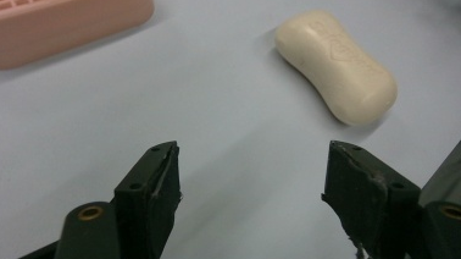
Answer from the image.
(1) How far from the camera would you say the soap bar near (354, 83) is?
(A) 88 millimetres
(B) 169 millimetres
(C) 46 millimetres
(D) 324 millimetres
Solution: B
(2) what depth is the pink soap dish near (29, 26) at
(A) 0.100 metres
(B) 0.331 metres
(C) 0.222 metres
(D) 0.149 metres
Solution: D
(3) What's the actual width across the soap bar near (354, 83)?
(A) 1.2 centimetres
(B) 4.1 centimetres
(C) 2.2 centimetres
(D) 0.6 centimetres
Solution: B
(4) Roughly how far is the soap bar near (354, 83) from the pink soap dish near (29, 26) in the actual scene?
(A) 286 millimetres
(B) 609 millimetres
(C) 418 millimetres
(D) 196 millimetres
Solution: D
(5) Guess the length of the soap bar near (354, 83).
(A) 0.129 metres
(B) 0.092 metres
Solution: B
